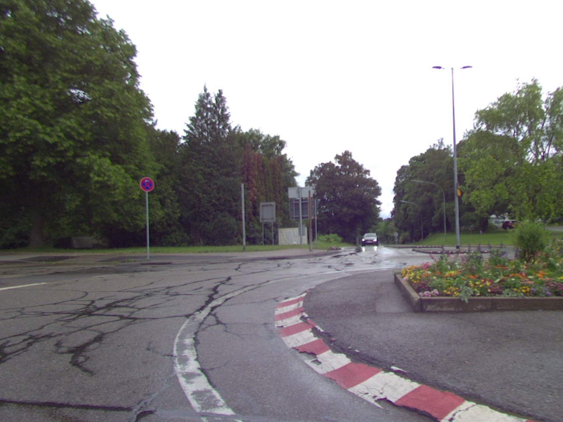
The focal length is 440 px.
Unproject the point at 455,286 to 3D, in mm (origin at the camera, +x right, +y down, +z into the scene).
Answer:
(2585, 1088, 6224)

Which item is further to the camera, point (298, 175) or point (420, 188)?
point (420, 188)

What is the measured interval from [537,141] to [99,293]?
4106 centimetres

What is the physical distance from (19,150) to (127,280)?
47.1 ft

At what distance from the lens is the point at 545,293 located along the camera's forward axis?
5788 mm

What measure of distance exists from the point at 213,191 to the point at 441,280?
3016 cm

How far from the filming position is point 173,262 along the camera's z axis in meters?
18.0

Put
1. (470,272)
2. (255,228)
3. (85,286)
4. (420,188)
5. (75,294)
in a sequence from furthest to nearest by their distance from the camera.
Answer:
1. (420,188)
2. (255,228)
3. (85,286)
4. (75,294)
5. (470,272)

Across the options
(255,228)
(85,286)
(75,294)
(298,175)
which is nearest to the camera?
(75,294)

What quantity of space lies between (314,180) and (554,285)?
7299 centimetres

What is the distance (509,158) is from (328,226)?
38.3 metres

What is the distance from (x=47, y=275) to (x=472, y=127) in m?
42.5

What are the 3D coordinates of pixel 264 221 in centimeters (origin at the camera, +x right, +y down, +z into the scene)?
(-126, 85, 3509)

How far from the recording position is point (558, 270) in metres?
6.51

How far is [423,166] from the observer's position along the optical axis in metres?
77.6

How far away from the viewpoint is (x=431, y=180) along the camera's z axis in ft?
246

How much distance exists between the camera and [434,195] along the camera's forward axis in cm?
7273

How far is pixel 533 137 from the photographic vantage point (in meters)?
38.6

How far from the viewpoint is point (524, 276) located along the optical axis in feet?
20.5

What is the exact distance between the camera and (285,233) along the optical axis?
43.3 m

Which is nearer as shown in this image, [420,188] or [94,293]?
[94,293]

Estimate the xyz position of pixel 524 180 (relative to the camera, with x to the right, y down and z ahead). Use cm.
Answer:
(2389, -291, 4063)

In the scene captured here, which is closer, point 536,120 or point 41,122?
point 41,122
